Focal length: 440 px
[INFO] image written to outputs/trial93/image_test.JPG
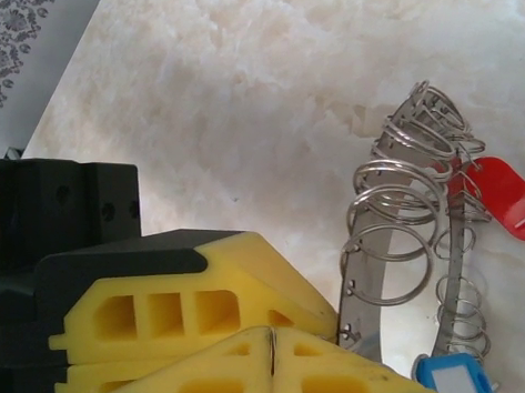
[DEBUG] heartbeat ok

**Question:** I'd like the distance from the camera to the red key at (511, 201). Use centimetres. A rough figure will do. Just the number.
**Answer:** 20

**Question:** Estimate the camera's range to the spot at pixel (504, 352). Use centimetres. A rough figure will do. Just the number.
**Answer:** 21

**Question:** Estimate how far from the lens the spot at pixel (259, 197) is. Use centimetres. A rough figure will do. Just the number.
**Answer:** 33

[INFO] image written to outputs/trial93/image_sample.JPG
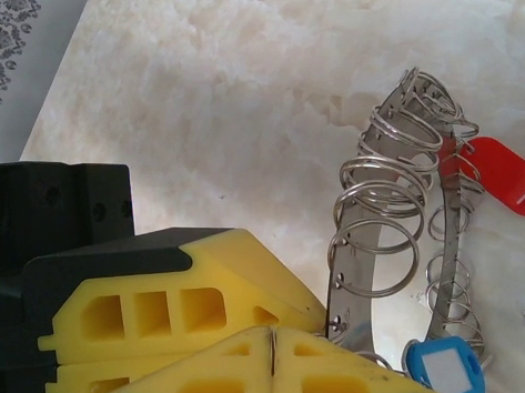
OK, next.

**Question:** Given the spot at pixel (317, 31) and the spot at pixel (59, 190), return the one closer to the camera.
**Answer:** spot at pixel (59, 190)

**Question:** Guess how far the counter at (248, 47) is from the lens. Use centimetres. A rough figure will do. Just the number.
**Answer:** 37

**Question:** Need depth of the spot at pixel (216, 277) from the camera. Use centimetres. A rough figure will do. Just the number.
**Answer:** 10

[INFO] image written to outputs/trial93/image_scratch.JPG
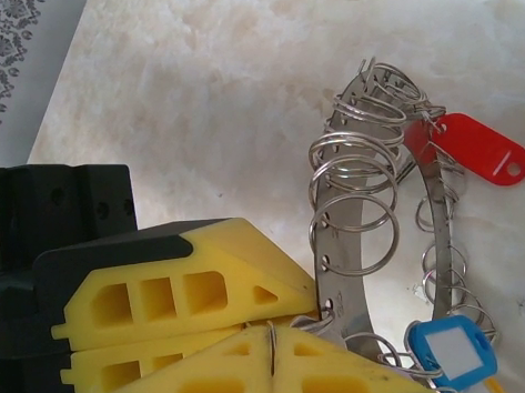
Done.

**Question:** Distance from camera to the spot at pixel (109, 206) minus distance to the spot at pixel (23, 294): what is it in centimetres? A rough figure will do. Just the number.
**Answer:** 5

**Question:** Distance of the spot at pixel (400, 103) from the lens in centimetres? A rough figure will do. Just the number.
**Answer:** 15

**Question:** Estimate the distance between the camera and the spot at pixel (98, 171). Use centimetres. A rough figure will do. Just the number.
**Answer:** 16

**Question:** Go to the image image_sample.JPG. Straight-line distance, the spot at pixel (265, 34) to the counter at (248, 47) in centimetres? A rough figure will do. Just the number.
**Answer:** 2

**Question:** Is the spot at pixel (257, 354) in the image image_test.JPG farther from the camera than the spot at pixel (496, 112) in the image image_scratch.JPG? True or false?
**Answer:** False.

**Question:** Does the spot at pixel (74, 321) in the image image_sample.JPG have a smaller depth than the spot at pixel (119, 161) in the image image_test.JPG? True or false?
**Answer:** True.

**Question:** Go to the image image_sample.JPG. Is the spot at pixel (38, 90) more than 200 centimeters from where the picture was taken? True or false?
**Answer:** False.

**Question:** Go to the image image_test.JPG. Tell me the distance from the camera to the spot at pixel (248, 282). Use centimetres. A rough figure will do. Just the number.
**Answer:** 10

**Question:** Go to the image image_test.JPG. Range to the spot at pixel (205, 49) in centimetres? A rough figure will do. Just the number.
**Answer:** 43

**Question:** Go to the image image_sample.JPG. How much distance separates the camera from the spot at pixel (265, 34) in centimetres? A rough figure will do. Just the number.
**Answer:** 36

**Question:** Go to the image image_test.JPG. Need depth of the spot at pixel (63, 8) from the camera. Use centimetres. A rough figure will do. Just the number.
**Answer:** 65

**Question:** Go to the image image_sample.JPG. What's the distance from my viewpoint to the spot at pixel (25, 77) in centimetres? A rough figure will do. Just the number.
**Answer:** 67

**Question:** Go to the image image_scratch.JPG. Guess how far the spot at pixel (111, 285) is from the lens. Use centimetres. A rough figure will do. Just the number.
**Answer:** 11

